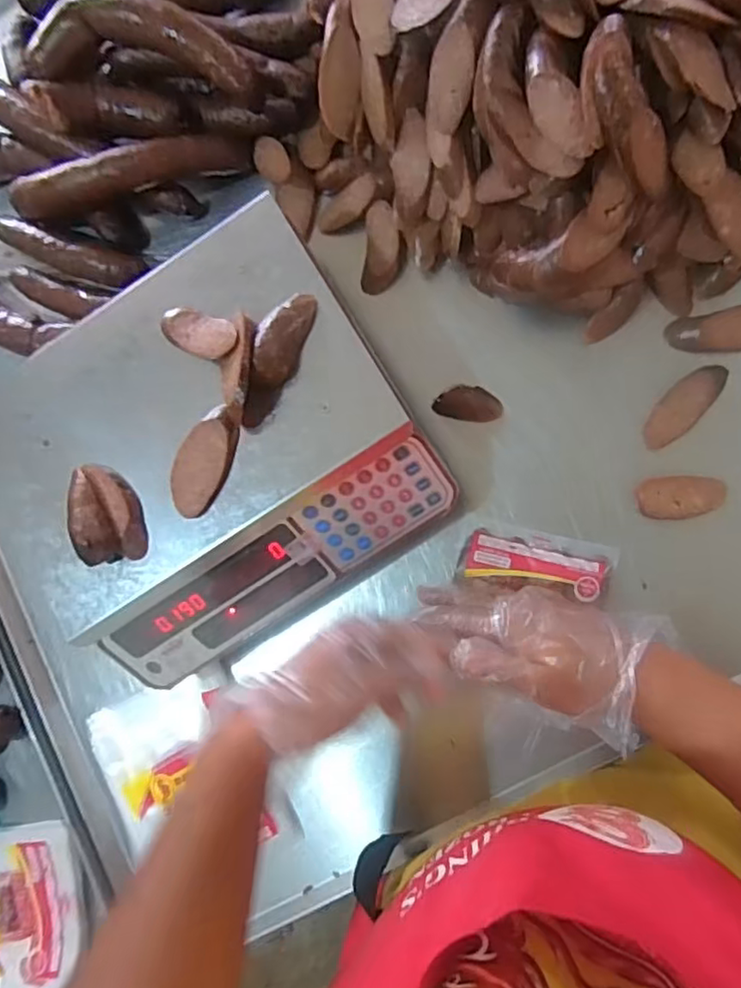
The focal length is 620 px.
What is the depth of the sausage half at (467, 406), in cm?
61.3
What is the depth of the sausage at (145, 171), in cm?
63.4
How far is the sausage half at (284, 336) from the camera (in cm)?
52.6
